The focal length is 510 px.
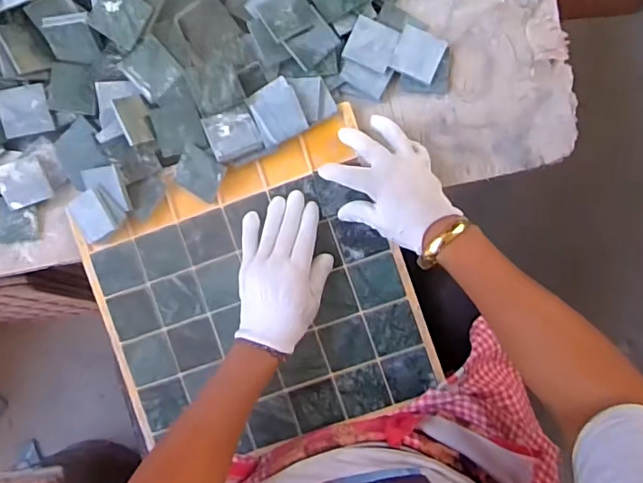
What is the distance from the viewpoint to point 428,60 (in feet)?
1.757

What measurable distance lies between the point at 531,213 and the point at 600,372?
32.11 inches

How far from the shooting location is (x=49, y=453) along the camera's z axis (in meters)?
1.042

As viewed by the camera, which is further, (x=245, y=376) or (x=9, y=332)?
(x=9, y=332)

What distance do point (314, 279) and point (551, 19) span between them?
0.380 meters

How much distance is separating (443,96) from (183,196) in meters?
0.303

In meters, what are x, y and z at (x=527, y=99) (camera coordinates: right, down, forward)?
(0.217, -0.150, 0.539)

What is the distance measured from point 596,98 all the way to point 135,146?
103.1cm

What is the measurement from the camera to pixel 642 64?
1051 millimetres

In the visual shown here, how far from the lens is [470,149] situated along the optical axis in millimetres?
542

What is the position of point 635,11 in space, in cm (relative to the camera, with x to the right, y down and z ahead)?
(63.5, -46.5, 103.6)

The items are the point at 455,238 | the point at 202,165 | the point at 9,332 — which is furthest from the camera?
the point at 9,332

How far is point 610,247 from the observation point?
111.6 centimetres

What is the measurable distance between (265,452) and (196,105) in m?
0.376

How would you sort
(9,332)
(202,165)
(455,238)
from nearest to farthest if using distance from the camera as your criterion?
(455,238), (202,165), (9,332)

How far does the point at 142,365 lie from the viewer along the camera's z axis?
557 mm

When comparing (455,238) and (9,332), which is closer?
(455,238)

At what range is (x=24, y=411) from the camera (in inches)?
42.09

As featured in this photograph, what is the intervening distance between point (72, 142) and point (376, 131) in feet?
1.111

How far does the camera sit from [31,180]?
568 millimetres

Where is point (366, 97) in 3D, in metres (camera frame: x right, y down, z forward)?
(0.048, -0.154, 0.544)

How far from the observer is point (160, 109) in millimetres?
538
